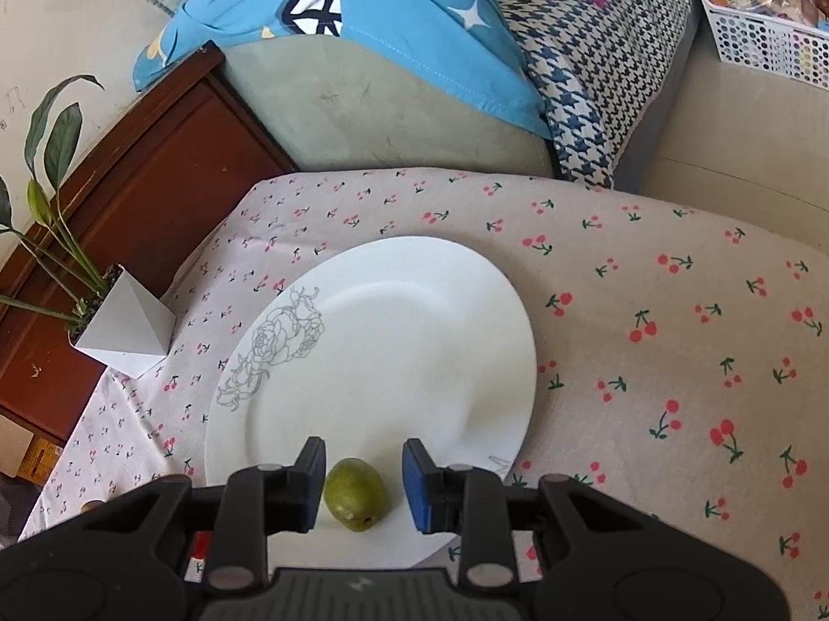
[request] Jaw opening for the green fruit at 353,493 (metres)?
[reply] 0.027 metres
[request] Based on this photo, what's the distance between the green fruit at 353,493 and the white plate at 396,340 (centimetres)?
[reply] 9.5 centimetres
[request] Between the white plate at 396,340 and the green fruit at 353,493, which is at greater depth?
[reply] the white plate
